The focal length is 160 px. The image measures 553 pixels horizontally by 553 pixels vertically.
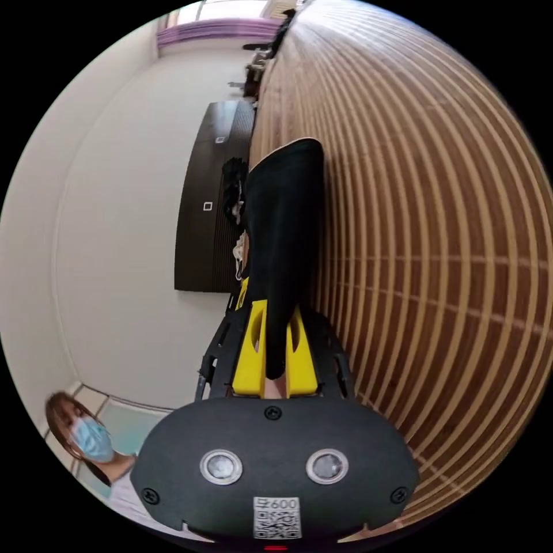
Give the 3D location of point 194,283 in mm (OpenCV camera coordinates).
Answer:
(-869, -37, 1629)

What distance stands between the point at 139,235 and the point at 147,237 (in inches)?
4.10

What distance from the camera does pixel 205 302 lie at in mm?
1700

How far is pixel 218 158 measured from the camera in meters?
1.45

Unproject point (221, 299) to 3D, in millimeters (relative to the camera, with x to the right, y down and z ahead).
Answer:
(-591, 146, 1722)

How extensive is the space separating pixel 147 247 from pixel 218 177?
111.0 centimetres

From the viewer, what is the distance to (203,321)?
172.9 centimetres

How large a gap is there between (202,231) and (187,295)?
711mm

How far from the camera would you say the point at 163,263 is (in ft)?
4.98

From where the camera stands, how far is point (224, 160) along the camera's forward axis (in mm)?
1461

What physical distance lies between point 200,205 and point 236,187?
2.371 ft

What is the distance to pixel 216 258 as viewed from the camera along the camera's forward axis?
1613 millimetres

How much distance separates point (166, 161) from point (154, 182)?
1.029 feet

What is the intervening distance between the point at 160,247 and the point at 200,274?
1.866 feet

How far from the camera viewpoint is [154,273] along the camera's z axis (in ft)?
4.89

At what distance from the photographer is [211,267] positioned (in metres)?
1.62

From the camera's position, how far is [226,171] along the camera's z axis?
3.350 ft

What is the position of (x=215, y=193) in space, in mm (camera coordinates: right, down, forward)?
(-647, -999, 1511)
